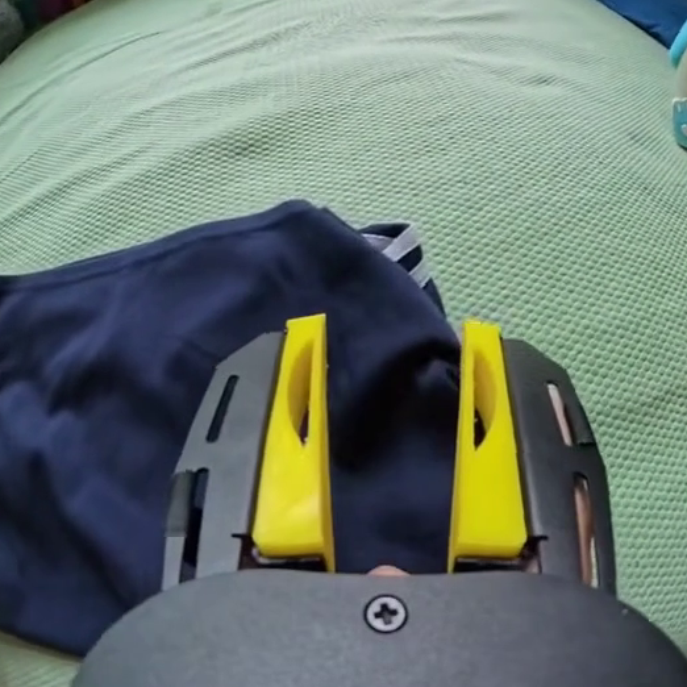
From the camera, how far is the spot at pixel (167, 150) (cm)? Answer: 34.6cm
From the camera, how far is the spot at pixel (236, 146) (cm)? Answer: 33.8cm
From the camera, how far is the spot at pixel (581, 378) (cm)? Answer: 22.4cm
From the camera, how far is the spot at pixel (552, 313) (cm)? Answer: 24.2cm
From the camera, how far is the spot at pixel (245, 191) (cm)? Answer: 31.7cm
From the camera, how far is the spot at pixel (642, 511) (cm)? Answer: 18.5cm
